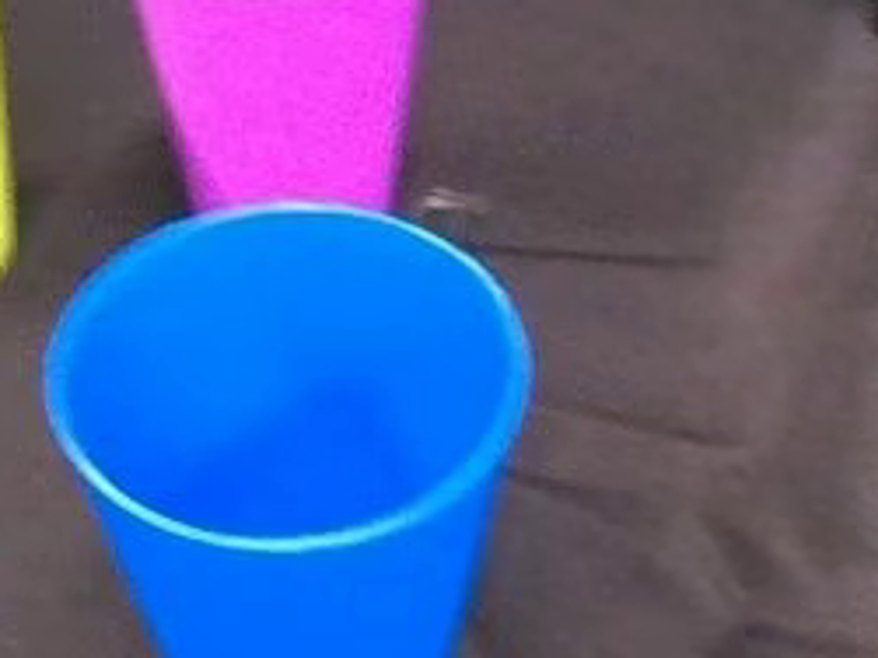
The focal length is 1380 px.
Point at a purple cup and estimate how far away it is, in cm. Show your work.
Pixel: (278, 22)
Endpoints: (141, 21), (421, 21)
Size in pixels = 421 - 141 = 280 px
Actual size ≈ 5.5 cm
Depth = focal length * actual size / size in pixels = 1380 * 5.5 / 280 = 27.1 cm
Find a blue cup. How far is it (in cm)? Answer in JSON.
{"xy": [288, 498], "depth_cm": 24.7}
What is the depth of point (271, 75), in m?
0.267
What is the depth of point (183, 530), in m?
0.165
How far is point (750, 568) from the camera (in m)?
0.263
